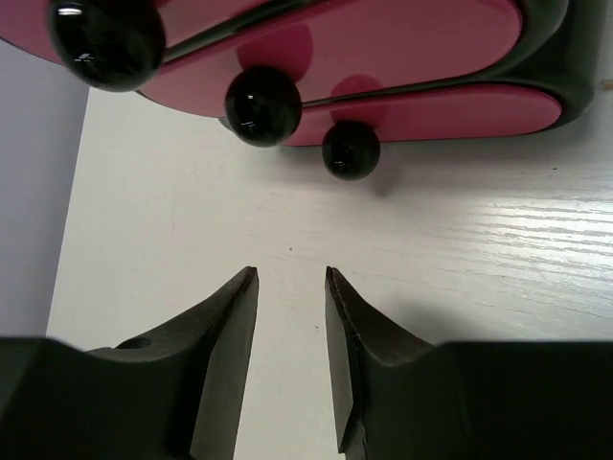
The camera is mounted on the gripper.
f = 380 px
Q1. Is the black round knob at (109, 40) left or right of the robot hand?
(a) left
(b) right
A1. (a)

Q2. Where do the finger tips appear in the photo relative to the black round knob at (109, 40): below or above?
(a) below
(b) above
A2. (a)

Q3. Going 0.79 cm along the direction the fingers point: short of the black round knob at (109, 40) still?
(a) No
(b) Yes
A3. (b)

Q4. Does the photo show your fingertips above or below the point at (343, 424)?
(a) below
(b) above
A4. (b)

